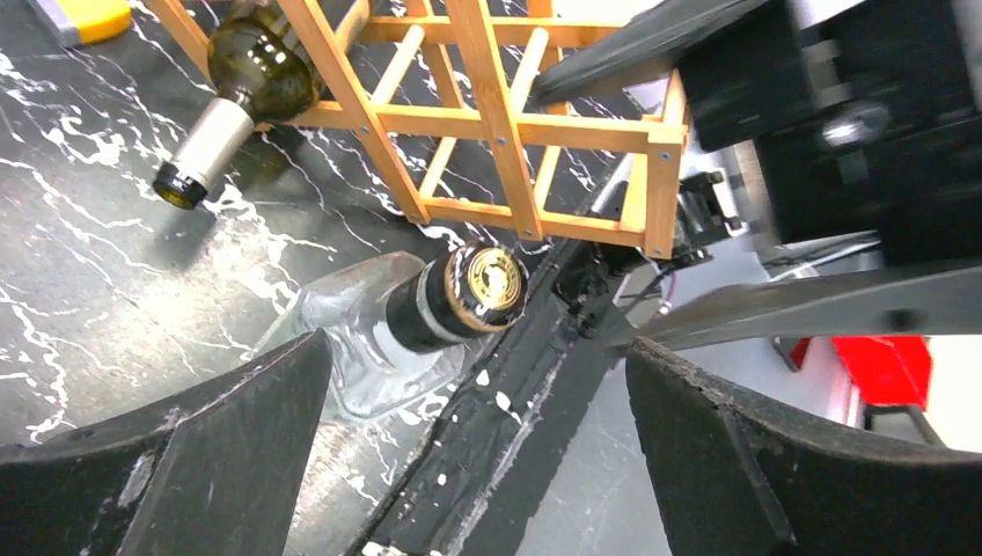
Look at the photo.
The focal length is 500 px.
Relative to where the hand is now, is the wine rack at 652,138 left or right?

Right.

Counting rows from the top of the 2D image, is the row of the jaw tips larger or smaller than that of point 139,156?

Larger.

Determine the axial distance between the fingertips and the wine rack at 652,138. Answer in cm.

Approximately 17.1 centimetres.

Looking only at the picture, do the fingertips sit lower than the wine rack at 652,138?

Yes.

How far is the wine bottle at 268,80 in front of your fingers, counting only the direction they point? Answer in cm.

Approximately 22.4 centimetres.

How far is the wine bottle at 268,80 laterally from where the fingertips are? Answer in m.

Left 0.136 metres.

